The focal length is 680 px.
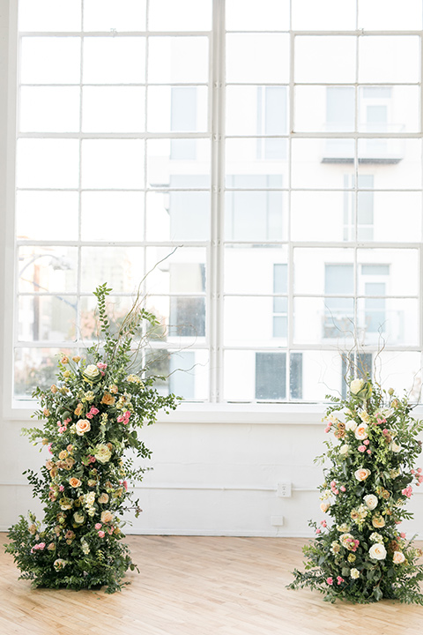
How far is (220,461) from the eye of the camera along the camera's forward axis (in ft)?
15.3

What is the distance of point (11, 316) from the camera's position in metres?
4.80

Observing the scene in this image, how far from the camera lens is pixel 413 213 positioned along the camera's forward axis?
4.86 metres

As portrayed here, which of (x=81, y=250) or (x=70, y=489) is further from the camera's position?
(x=81, y=250)

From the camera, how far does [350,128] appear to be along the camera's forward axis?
16.0ft

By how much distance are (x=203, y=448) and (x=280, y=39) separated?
2.95 m

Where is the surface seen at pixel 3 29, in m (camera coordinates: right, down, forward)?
(-1.48, -2.06, 4.89)

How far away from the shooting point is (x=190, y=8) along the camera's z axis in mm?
4922

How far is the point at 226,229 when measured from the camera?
16.0 ft

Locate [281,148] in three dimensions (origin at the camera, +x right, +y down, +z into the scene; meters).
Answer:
(0.50, -1.21, 4.91)

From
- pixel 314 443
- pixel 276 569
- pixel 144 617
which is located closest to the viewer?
pixel 144 617

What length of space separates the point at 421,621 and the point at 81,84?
13.3ft

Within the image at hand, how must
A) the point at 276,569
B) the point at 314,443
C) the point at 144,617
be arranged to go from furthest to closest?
the point at 314,443 > the point at 276,569 > the point at 144,617

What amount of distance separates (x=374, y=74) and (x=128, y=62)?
5.82 feet

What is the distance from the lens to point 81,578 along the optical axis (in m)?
3.42

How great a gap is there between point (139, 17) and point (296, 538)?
3822 mm

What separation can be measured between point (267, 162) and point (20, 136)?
1787 millimetres

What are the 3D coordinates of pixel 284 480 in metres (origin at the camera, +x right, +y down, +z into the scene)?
(0.49, 1.10, 4.65)

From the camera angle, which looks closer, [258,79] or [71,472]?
[71,472]

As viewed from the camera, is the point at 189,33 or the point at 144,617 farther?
the point at 189,33

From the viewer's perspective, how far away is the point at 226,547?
436 centimetres

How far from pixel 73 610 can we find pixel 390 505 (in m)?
1.58

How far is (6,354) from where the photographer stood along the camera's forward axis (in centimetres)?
480
